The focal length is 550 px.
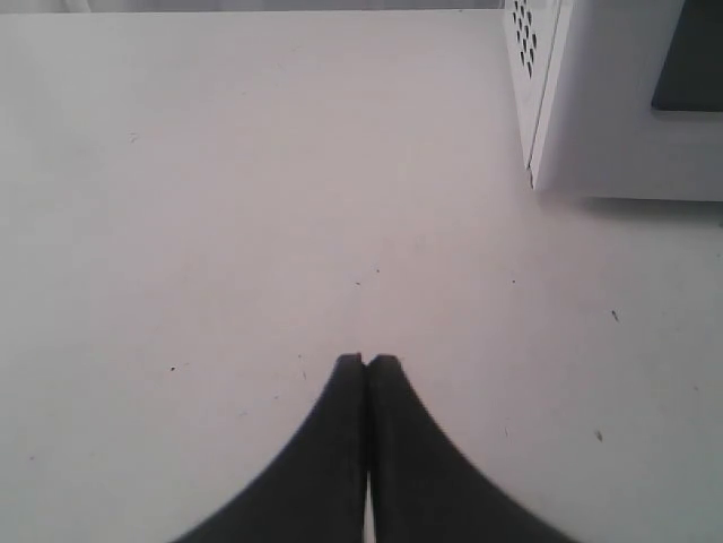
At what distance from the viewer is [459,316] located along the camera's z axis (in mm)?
298

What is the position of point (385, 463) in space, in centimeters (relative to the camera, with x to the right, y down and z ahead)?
(0.4, 3.0, 7.8)

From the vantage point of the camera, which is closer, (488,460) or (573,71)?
(488,460)

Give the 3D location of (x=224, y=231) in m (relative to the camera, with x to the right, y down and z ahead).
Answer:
(-0.087, -0.010, 0.358)

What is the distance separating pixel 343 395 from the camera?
0.316 ft

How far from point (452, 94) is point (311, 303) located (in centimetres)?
27.3

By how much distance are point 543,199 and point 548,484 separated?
198mm

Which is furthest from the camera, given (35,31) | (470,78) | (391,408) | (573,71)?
(35,31)

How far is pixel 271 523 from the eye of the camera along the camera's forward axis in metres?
0.062

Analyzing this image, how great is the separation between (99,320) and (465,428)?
0.648 ft

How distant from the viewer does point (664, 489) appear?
22.5 cm

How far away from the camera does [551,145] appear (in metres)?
0.314

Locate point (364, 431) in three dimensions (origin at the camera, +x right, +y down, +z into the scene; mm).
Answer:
(1, 30, 89)

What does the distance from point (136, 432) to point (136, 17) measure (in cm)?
58.1

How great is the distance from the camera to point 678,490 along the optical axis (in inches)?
8.84

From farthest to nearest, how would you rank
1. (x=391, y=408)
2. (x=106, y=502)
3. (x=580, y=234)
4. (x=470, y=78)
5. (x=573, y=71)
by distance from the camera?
(x=470, y=78) > (x=580, y=234) > (x=573, y=71) > (x=106, y=502) > (x=391, y=408)

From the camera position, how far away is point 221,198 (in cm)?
38.6

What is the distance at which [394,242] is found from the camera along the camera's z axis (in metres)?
0.345

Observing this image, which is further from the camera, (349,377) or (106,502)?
(106,502)

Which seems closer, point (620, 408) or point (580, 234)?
point (620, 408)

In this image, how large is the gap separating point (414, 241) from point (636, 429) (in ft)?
0.513

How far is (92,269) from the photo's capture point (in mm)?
331

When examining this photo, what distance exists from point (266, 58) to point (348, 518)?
56.1 centimetres
